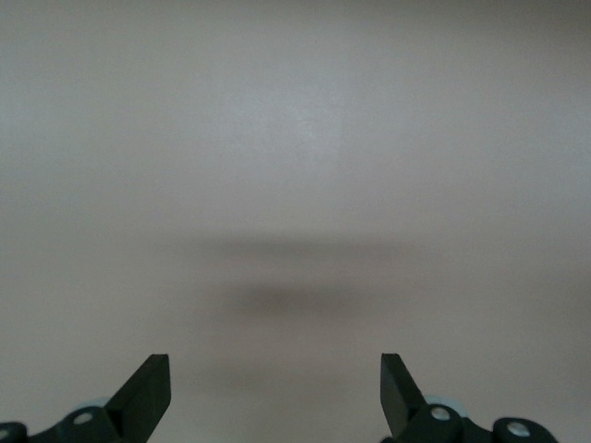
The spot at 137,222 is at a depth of 54.5 cm.
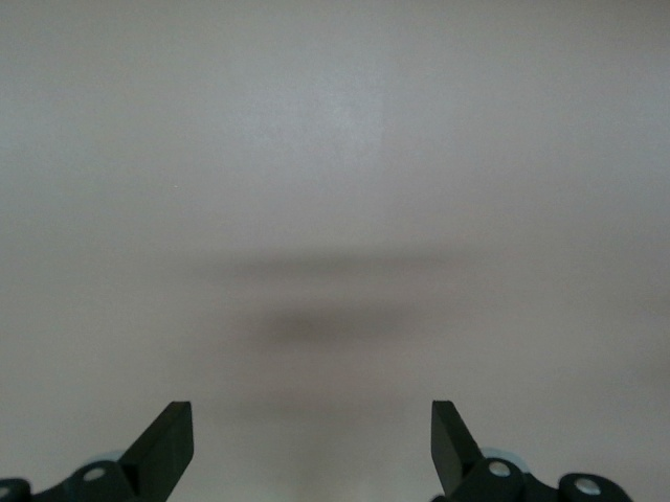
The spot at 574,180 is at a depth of 53.7 cm.
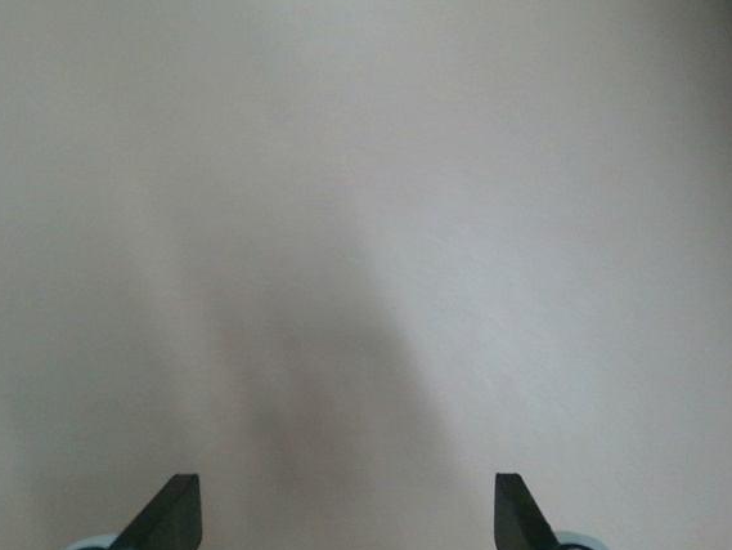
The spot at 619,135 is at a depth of 36.1 cm.
